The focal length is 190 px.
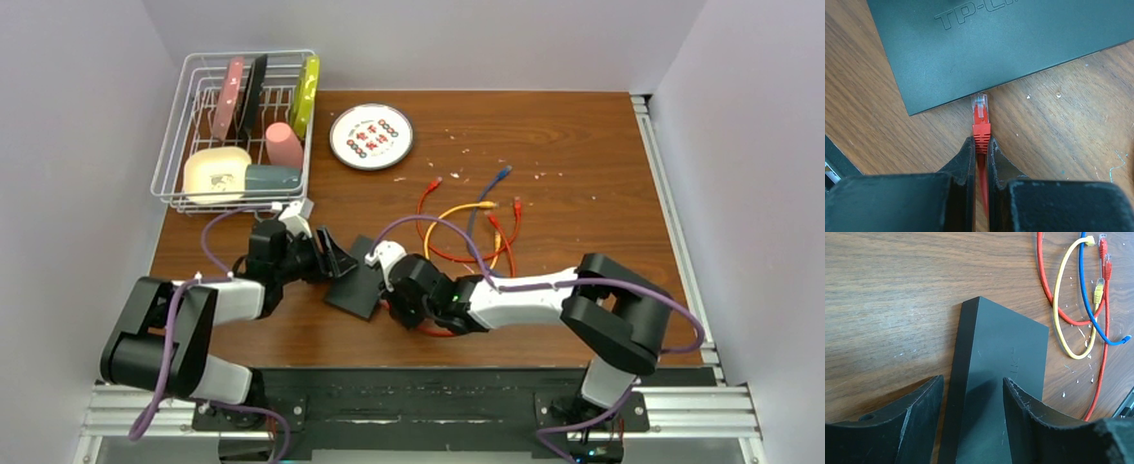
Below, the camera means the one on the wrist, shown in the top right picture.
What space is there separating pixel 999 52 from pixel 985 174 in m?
0.088

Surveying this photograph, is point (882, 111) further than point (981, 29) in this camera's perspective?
Yes

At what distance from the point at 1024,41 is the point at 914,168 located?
0.133 metres

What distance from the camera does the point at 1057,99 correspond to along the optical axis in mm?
142

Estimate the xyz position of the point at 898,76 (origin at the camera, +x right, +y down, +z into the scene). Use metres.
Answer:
(-0.057, -0.028, 0.127)

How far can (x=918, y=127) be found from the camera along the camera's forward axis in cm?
15.8

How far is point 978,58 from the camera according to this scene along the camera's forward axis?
0.394ft

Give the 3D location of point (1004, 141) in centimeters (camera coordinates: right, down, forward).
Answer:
(1.7, 1.8, 15.1)

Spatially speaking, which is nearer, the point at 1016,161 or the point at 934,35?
the point at 934,35

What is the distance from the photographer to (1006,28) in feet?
0.380

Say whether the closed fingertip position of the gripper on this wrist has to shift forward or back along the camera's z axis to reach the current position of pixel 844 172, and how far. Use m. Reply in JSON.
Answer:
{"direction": "forward", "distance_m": 0.026}

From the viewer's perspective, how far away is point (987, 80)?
0.121 metres

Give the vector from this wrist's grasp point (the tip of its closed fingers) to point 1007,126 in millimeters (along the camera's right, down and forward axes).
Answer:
(20, -12, 0)

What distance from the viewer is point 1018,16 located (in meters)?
0.114

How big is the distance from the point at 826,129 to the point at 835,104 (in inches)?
1.01

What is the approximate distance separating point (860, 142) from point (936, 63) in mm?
106

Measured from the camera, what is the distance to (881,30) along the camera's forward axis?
124 millimetres

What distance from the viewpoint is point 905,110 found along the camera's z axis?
0.157m

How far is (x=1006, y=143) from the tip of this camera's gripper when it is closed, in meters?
0.020

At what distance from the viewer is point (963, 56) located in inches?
4.77

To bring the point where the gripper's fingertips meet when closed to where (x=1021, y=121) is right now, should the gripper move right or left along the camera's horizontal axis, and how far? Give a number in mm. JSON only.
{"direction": "right", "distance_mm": 31}

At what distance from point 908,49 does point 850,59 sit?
0.229 ft

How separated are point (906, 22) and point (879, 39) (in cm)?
4.5

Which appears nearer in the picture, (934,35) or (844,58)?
(934,35)

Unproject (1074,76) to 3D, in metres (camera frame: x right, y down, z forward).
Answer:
(0.067, -0.031, 0.138)
